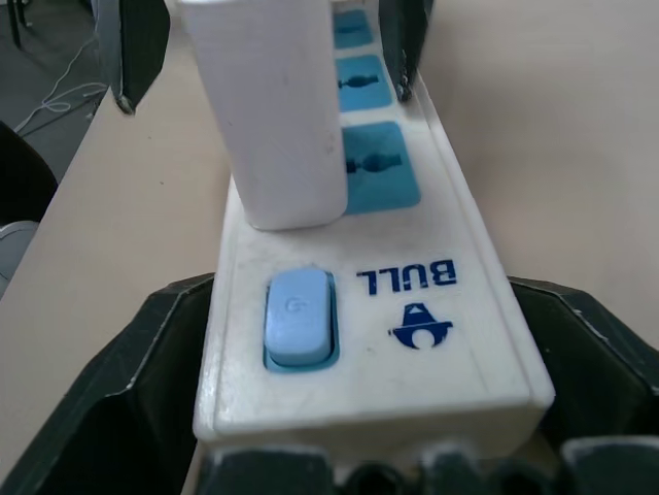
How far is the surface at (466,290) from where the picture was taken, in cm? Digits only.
7.2
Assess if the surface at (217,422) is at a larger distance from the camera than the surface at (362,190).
Nope.
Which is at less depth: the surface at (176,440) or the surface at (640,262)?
surface at (176,440)
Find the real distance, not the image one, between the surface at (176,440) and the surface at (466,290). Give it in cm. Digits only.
5.5
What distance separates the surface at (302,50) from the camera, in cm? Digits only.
6.1
